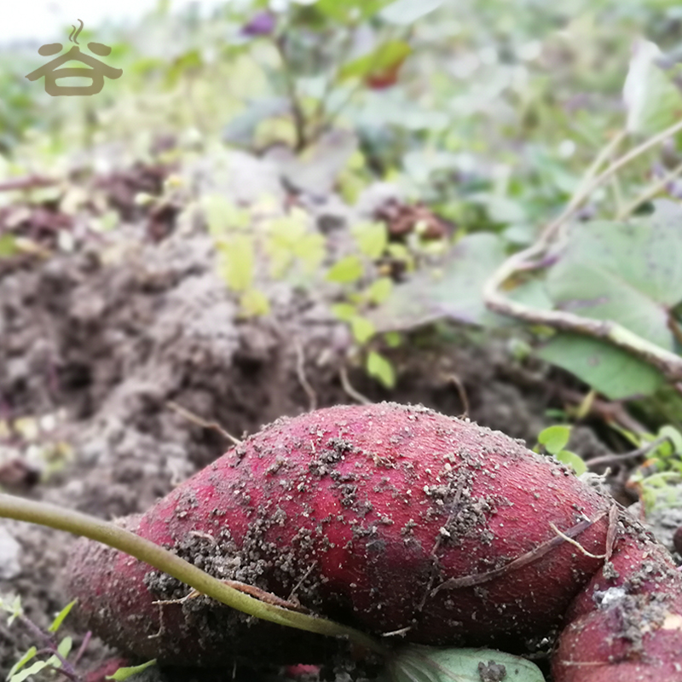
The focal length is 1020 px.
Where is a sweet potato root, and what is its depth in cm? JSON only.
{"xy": [359, 540], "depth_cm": 30.7}
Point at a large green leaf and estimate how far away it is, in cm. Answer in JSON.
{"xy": [446, 288], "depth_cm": 49.2}
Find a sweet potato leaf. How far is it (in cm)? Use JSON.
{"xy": [602, 366], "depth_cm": 42.2}
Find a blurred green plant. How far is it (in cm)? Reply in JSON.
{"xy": [558, 447], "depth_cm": 35.4}
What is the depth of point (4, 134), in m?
0.72
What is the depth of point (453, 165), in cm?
64.9
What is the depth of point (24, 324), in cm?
56.0
